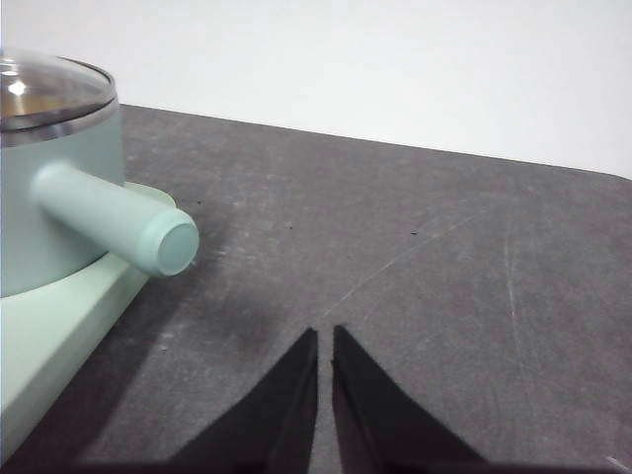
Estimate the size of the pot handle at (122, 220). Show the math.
Actual size ~ 8.7 cm
Edge pixels: (35, 177), (193, 256)
Size in pixels = sqrt((193 - 35)**2 + (256 - 177)**2) = 177 px
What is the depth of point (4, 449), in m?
0.183
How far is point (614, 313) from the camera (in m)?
0.381
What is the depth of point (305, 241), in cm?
42.4
